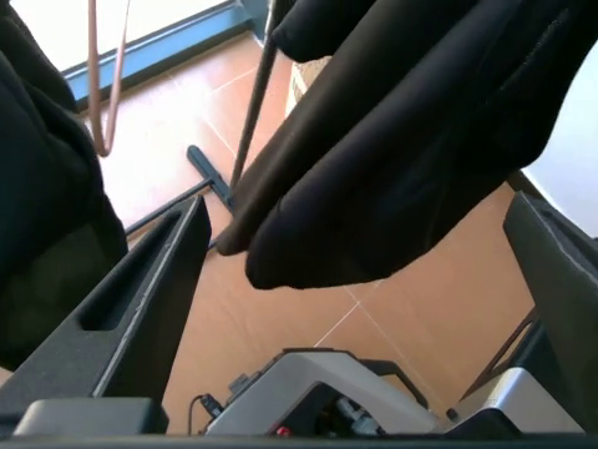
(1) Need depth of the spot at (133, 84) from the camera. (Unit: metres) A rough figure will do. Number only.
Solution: 1.3
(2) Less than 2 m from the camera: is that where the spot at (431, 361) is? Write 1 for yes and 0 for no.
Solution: 1
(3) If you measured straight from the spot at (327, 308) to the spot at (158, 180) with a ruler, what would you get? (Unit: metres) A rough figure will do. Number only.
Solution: 0.6
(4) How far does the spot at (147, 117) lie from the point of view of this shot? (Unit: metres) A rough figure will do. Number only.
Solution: 1.3
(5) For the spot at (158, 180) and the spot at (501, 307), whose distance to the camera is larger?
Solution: spot at (501, 307)
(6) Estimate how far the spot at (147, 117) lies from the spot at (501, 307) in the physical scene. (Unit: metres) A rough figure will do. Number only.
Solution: 1.4
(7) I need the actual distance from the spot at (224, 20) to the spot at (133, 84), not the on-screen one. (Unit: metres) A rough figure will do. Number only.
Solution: 0.4
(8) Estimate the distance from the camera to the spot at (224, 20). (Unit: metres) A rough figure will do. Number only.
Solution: 1.4
